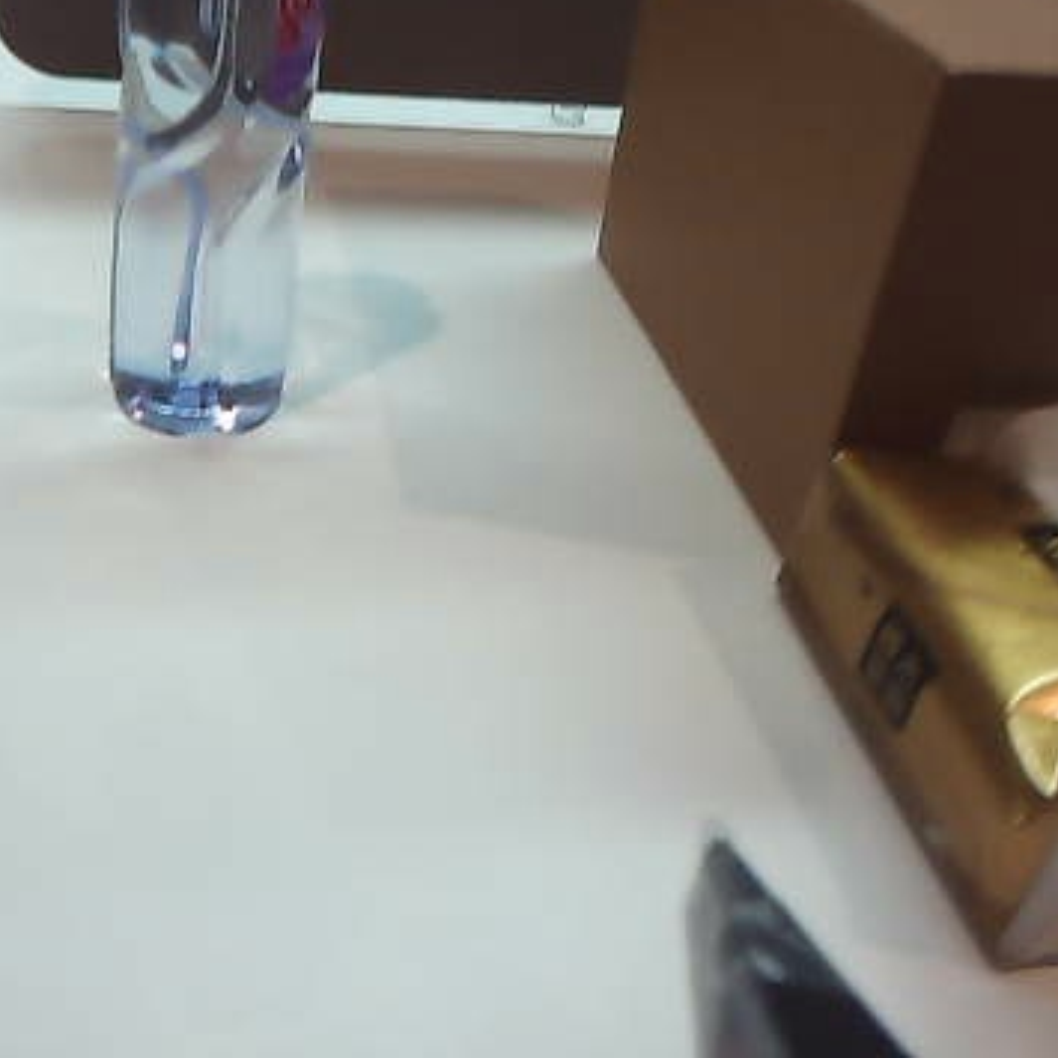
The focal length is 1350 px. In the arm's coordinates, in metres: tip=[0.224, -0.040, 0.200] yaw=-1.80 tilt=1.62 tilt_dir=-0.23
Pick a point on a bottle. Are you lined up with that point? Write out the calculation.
Bottle: at (222, 46)
Spot straight below the gripper: below the image
Gap right in the image ≈ -0.051 m
Gap up in the image ≈ 0.334 m
Image right, in the arm's axes = (cos(yaw), sin(yaw)) = (cos(-1.80), sin(-1.80)) = (-0.227, -0.974)
Image up, in the arm's axes = (-sin(yaw), cos(yaw)) = (0.974, -0.227)
Move = gap right × image right + gap up × image up = -0.051 × (-0.227, -0.974) + 0.334 × (0.974, -0.227) = (0.337, -0.026) m
Goal = tip + move = (0.224, -0.040) + (0.337, -0.026) = (0.561, -0.066) m
Distance to move = √(0.337² + (-0.026)²) = 0.338 m
Lined up (within 0.02 m)? 0.338 ≥ 0.02, so no
